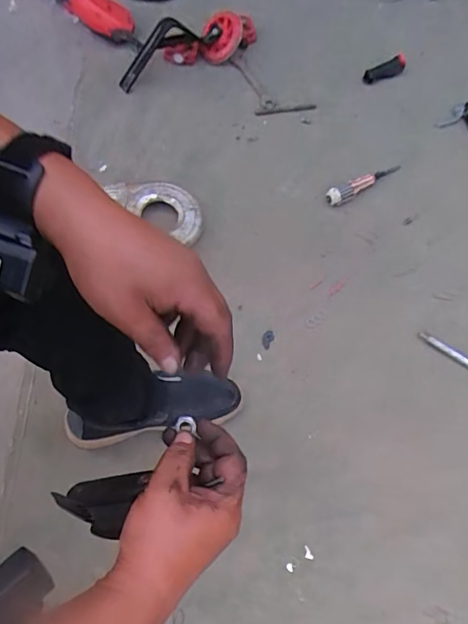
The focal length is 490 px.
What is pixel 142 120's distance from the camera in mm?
1106

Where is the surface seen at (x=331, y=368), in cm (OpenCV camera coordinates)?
(16.7, 9.7, 83.9)

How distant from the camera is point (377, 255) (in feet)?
3.001

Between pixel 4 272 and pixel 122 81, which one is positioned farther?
pixel 122 81

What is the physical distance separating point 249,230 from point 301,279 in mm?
139

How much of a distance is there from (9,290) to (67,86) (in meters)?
0.958

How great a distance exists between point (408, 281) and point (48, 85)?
887 millimetres

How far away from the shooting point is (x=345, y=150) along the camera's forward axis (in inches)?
42.88

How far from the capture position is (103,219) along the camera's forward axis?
1.056ft

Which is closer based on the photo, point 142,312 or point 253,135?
point 142,312

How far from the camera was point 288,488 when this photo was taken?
73.1 centimetres

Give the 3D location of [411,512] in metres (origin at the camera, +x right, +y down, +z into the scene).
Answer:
(0.270, 0.304, 0.728)

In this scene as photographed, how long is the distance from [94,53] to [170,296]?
41.72 inches

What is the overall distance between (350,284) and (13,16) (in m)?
0.994

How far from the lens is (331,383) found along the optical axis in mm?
828

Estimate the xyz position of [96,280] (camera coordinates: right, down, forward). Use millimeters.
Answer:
(-87, -20, 316)

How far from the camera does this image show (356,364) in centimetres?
84.4

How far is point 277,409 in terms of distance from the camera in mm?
799

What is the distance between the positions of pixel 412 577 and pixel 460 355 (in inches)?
14.68

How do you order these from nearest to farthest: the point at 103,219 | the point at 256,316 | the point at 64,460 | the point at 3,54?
the point at 103,219
the point at 64,460
the point at 256,316
the point at 3,54

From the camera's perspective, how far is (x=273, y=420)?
78.8cm

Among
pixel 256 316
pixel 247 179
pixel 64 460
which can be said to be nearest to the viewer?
pixel 64 460

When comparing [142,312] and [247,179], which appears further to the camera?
[247,179]
